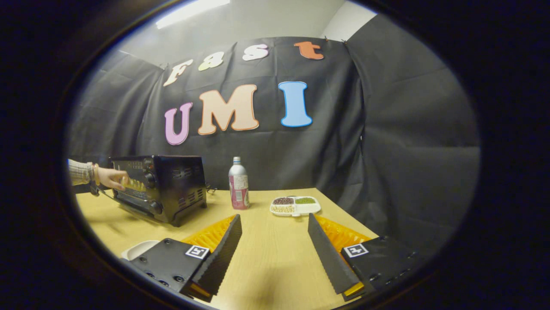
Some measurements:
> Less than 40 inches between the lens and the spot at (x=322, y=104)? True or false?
True.
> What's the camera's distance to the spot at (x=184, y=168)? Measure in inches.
The range from the camera to the spot at (x=184, y=168) is 14.3 inches.
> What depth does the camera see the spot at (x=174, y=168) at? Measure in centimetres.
The spot at (x=174, y=168) lies at roughly 31.0 centimetres from the camera.
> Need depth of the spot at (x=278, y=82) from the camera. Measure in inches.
The distance between the lens and the spot at (x=278, y=82) is 28.7 inches.
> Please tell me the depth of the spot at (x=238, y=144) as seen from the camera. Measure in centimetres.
The distance from the camera to the spot at (x=238, y=144) is 76.7 centimetres.
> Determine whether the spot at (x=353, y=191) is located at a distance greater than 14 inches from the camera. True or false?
True.
